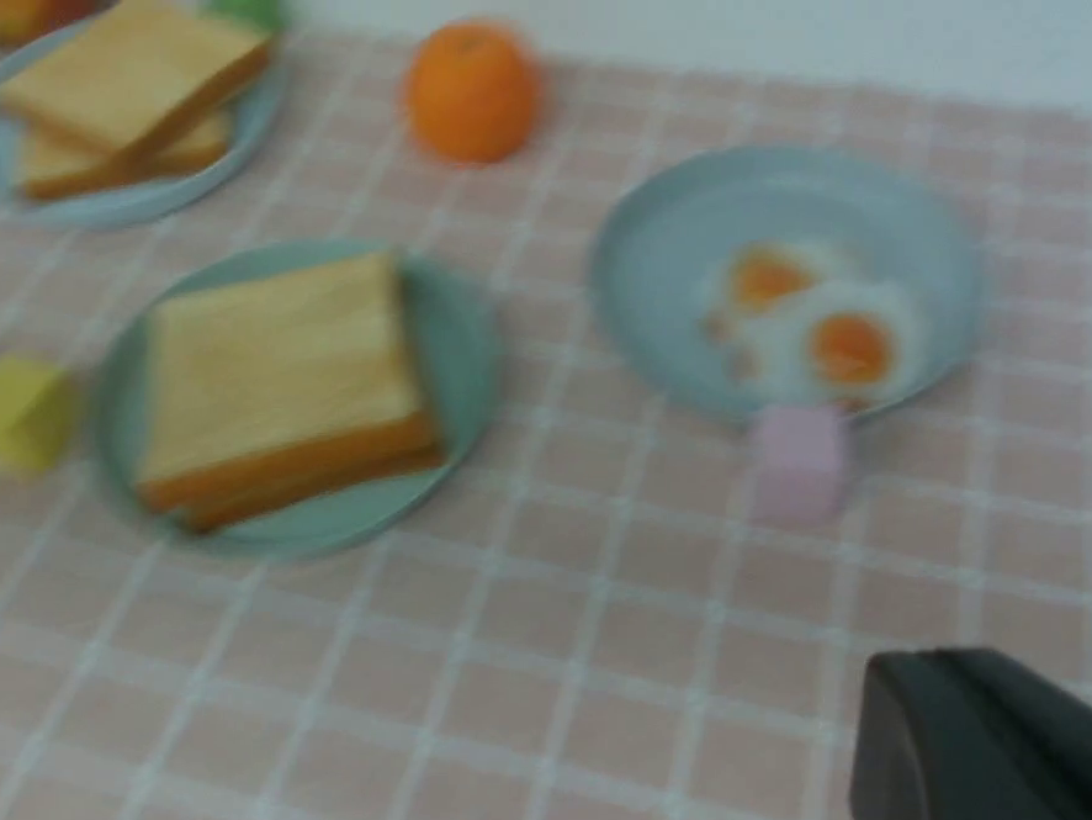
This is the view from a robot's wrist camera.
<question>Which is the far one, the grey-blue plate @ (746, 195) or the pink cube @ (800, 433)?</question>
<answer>The grey-blue plate is more distant.</answer>
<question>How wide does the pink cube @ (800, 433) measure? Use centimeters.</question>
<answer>Probably around 4 centimeters.</answer>
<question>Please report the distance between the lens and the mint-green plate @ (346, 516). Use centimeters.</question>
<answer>About 48 centimeters.</answer>
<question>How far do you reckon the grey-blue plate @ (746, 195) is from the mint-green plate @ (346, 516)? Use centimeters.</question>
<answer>About 28 centimeters.</answer>
